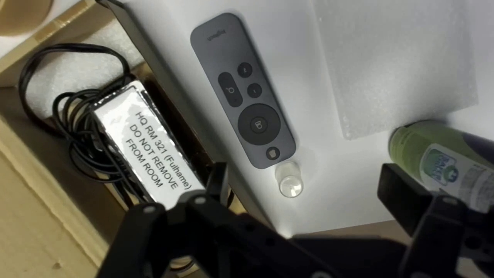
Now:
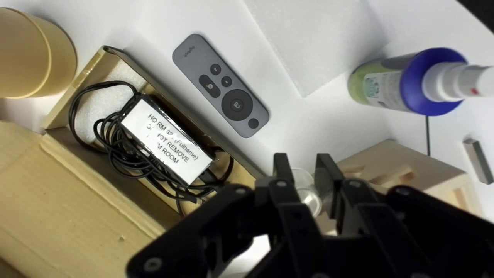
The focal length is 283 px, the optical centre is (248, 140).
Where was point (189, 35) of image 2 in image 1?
[223, 13]
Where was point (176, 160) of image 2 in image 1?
[160, 183]
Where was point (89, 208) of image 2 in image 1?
[20, 214]
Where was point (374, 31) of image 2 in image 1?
[464, 83]
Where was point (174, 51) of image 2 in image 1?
[195, 28]
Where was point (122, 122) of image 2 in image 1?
[95, 112]
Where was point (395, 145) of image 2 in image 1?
hidden
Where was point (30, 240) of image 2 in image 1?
out of view
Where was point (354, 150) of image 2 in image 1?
[383, 217]
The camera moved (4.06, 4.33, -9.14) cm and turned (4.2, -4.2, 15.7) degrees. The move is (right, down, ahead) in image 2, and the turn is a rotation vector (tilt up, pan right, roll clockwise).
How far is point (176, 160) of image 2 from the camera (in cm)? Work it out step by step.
Same point in image 1: (160, 183)
Lens distortion: small
Without the rotation = (160, 183) rotated by (-4.2, 4.2, -15.7) degrees = (198, 223)
Shift in y = 223 - 160 = 63 px
Pixels from centre = 223 - 140 = 83 px
Depth = (focal length × move down - pixels from centre × move ahead) / shift = (283 × 4.33 - 83 × (-9.14)) / 63 = (1225.39 - (-758.62)) / 63 = 1984.01 / 63 = 31.5 cm
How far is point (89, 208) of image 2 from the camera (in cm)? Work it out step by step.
Same point in image 1: (20, 214)
Lens distortion: small
Without the rotation = (20, 214) rotated by (-4.2, 4.2, -15.7) degrees = (76, 287)
Shift in y = 287 - 208 = 79 px
Pixels from centre = 287 - 140 = 147 px
Depth = (focal length × move down - pixels from centre × move ahead) / shift = (283 × 4.33 - 147 × (-9.14)) / 79 = (1225.39 - (-1343.58)) / 79 = 2568.97 / 79 = 32.5 cm
